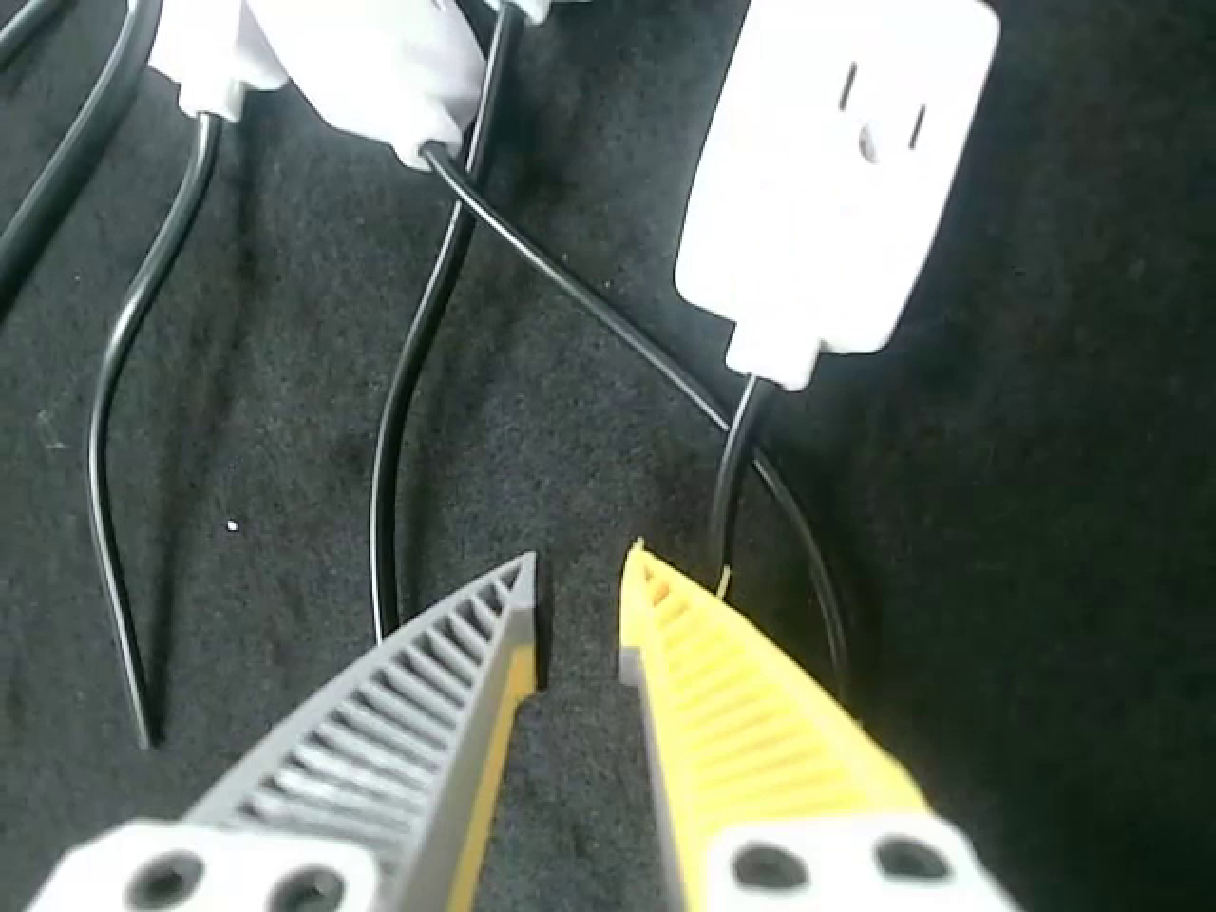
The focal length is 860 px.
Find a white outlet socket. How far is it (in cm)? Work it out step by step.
Pixel: (838, 171)
Opposite edges: (707, 138), (940, 213)
Size in pixels = √((940 − 707)² + (213 − 138)²) = 245 px
Real size ≈ 3.4 cm
Depth = focal length × real size / size in pixels = 860 × 3.4 / 245 = 11.9 cm
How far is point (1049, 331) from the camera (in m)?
0.126
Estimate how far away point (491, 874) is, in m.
0.157
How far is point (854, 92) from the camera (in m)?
0.118
